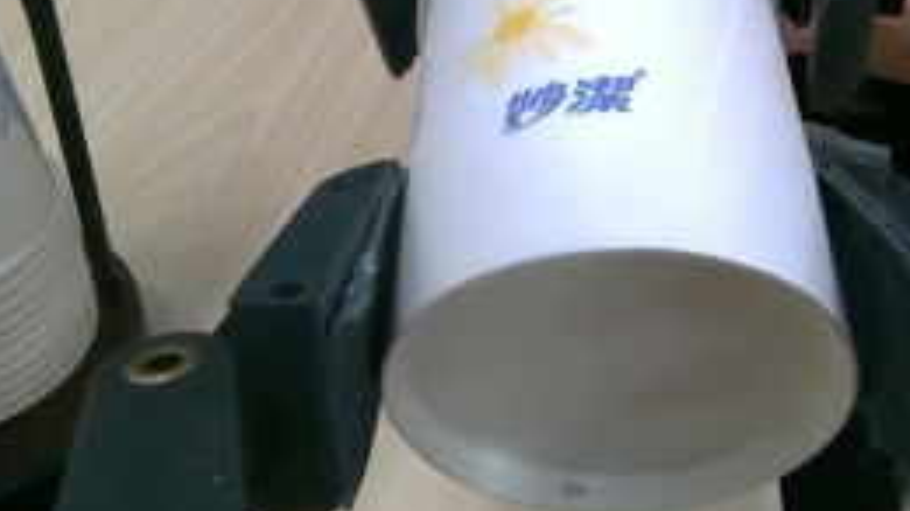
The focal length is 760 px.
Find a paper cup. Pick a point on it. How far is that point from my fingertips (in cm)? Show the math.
Where the fingertips would meet: at (600, 218), depth ≈ 11.4 cm
Paper cup: at (621, 372), depth ≈ 8.0 cm
Forward = object depth - fingertip depth = 8.0 - 11.4 = -3.4 cm
Right of the fingertips ≈ -0.1 cm
Down from the fingertips ≈ 1.4 cm
Distance = √(forward² + right² + down²) = √((-3.4)² + (-0.1)² + 1.4²) = 3.7 cm
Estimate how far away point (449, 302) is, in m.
0.073
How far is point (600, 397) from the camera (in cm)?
8.3
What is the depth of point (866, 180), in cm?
9.0
